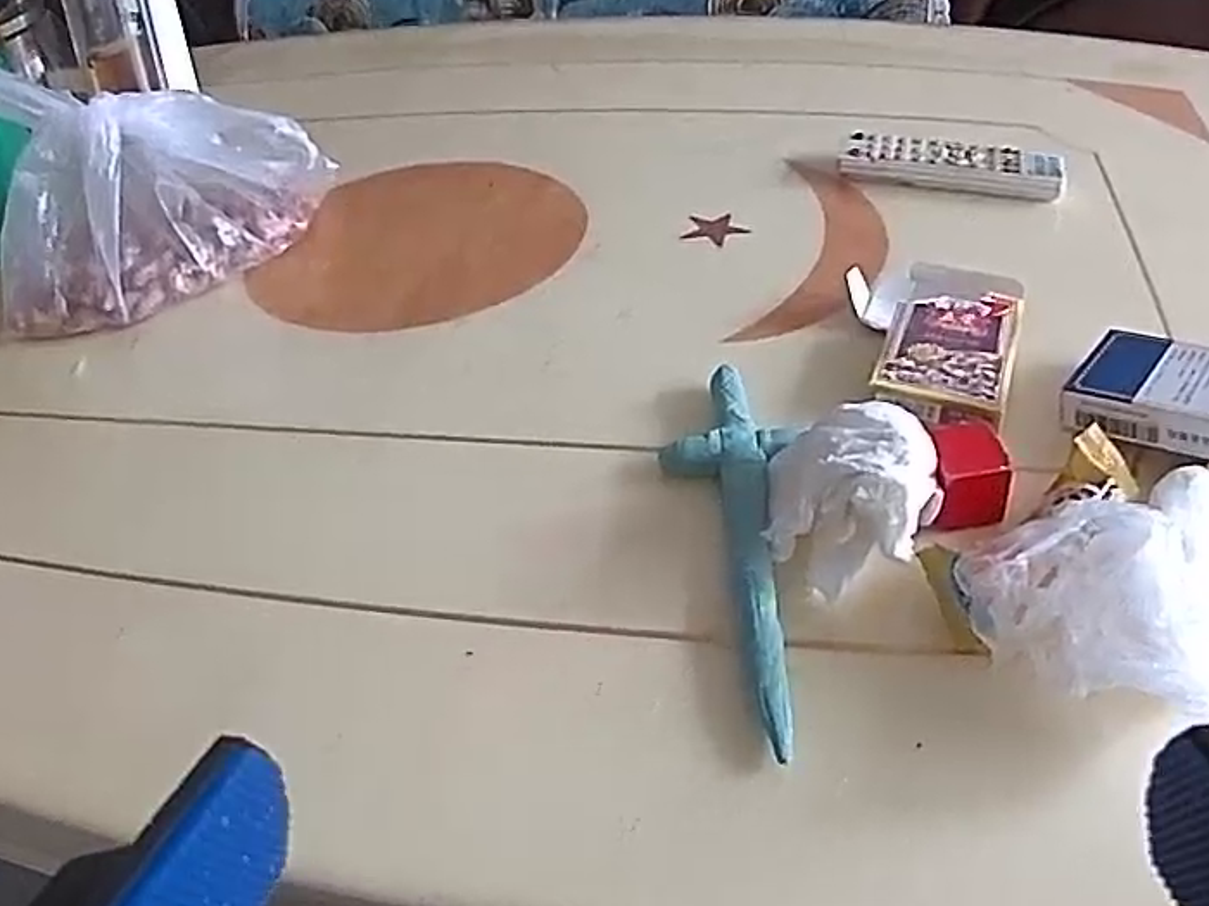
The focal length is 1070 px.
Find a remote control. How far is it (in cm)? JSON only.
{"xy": [954, 163], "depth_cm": 63.0}
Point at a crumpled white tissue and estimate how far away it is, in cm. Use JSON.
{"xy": [852, 487], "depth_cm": 37.8}
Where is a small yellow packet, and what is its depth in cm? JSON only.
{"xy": [1101, 459], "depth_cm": 42.1}
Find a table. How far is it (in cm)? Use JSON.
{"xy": [462, 789], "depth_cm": 34.0}
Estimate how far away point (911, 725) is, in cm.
35.7
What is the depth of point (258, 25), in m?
1.316
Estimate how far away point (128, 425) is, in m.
0.490
